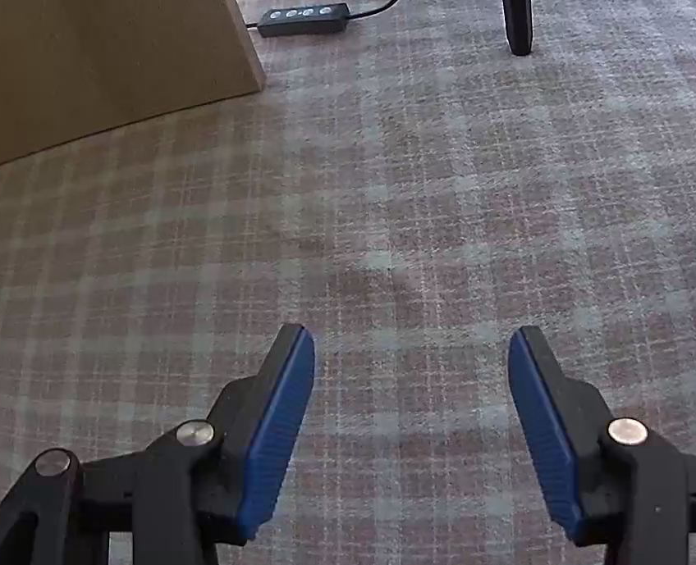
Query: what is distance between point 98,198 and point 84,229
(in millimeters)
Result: 23 millimeters
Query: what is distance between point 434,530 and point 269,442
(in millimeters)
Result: 139 millimeters
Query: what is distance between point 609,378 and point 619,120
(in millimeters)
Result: 142 millimeters
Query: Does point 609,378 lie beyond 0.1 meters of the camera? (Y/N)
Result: Y
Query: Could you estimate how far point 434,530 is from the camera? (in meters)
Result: 0.196 meters
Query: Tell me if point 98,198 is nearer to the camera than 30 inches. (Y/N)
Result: Y
